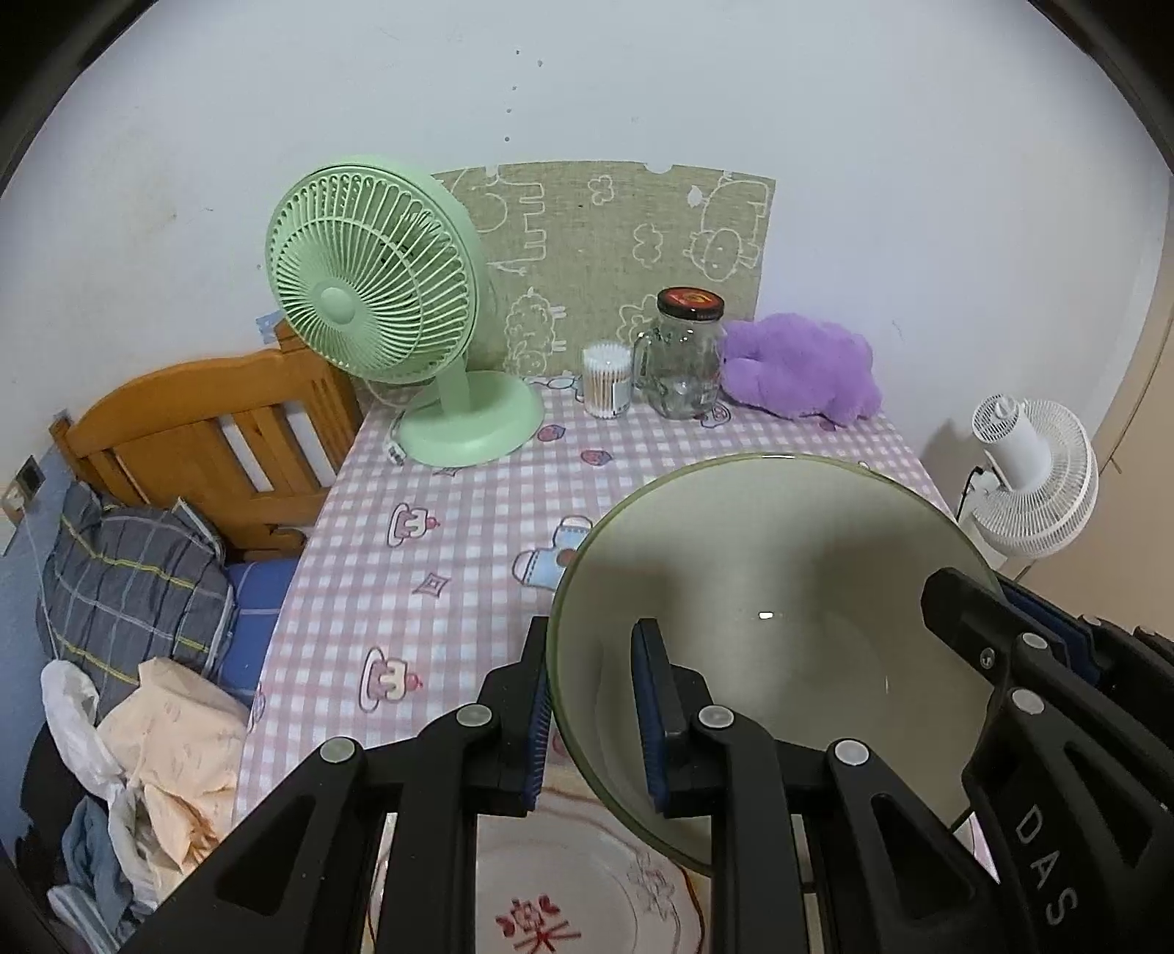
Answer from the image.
<question>In photo terms, if a rope tied to the wide olive-green glazed bowl at x=771, y=639 is pulled rightwards, does the wide olive-green glazed bowl at x=771, y=639 move away from the centre or toward the centre?</question>
<answer>away from the centre</answer>
<question>Which way must the camera pan, left or right, for the wide olive-green glazed bowl at x=771, y=639 to leave the frame without ever passing the middle?</question>
<answer>left</answer>
